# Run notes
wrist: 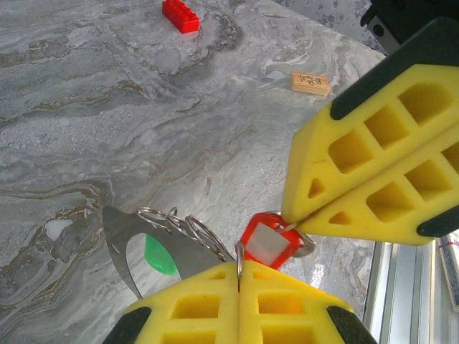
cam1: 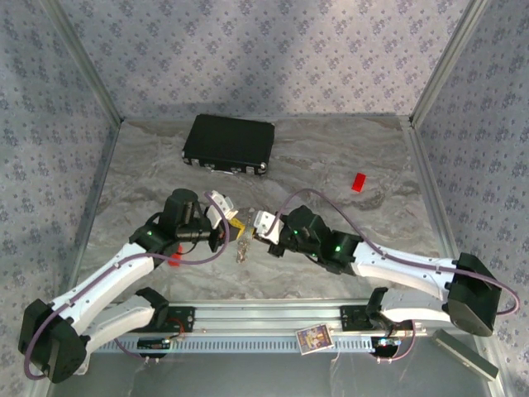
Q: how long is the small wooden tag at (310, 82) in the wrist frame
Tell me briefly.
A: Physically, the small wooden tag at (310, 82) in the wrist frame is about 6.3cm in length.
